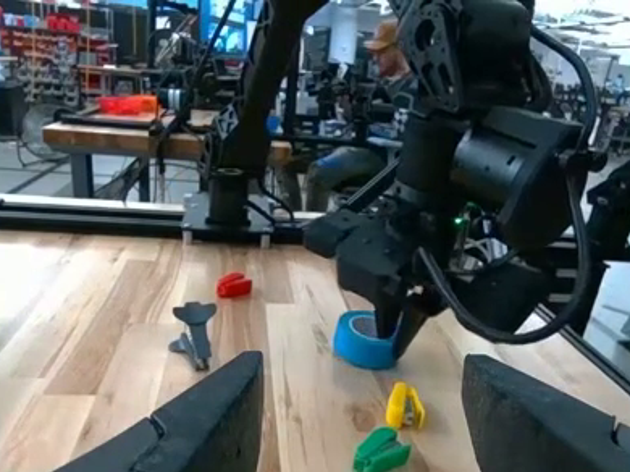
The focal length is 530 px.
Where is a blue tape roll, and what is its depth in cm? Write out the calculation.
Pixel: (367, 353)
Edge pixels: (333, 340), (391, 340)
Size in the image = 391 − 333 = 58 px
Real size ≈ 5.2 cm
Distance = focal length × real size ÷ size in the image = 530 × 5.2 ÷ 58 = 47.5 cm
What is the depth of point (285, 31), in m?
0.56
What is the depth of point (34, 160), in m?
3.73
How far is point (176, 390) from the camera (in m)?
0.40
